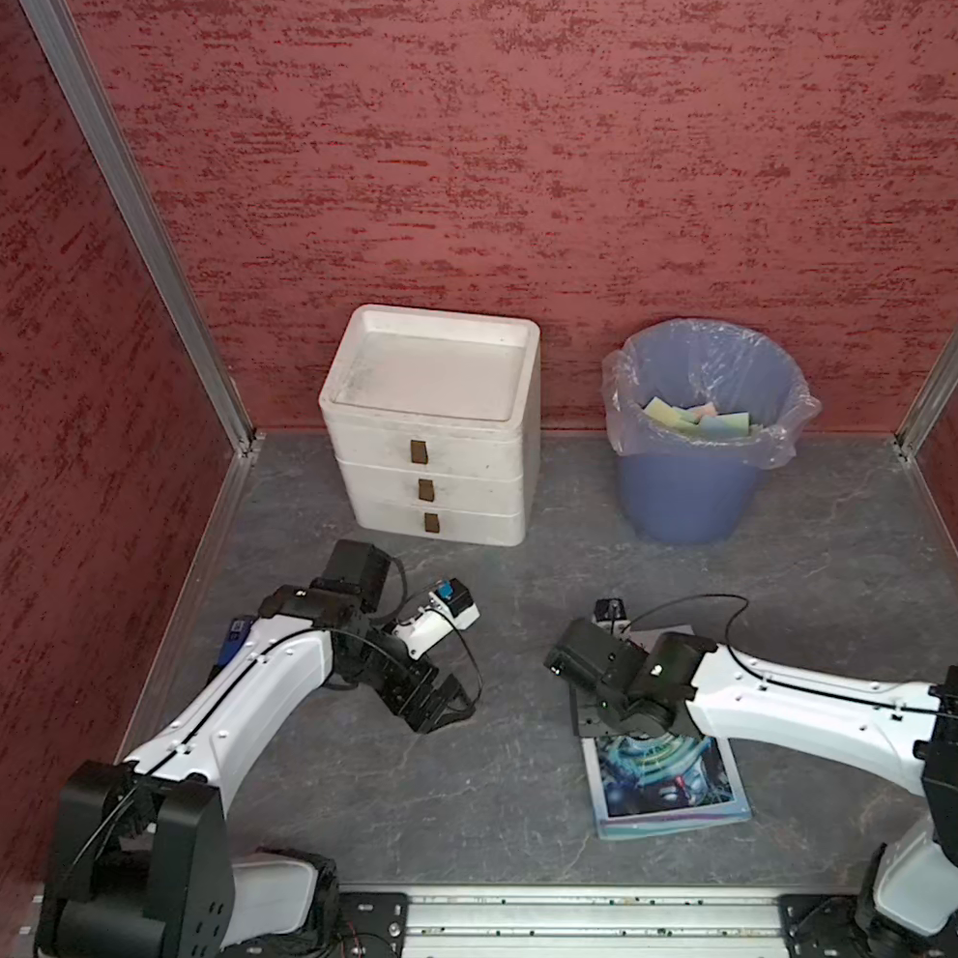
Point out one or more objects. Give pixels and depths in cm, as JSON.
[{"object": "clear plastic bin liner", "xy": [686, 387], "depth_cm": 106.3}, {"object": "blue trash bin", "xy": [687, 490], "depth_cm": 98.3}]
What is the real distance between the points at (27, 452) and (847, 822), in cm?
101.9
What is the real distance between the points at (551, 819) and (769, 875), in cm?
25.5
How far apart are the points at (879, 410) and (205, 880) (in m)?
1.190
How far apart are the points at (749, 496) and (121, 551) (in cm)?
87.6
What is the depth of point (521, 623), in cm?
99.0
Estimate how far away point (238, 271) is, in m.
1.021
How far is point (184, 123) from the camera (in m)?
0.867
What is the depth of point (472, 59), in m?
0.801
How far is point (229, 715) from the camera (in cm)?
49.0
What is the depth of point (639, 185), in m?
0.918
